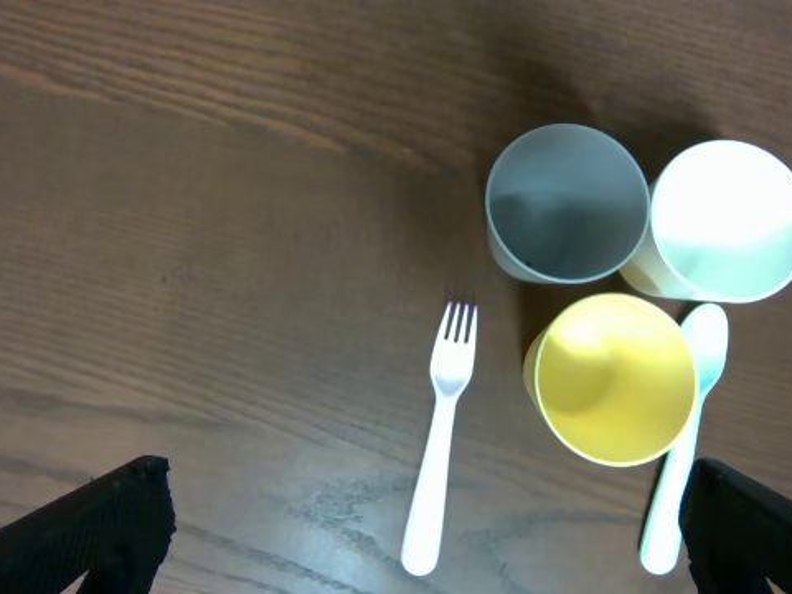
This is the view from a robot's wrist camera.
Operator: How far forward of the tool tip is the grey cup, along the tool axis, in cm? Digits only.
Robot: 23.9
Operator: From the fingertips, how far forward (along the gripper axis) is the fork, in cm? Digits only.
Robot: 20.8
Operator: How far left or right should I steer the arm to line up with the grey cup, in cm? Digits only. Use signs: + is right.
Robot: 8.7
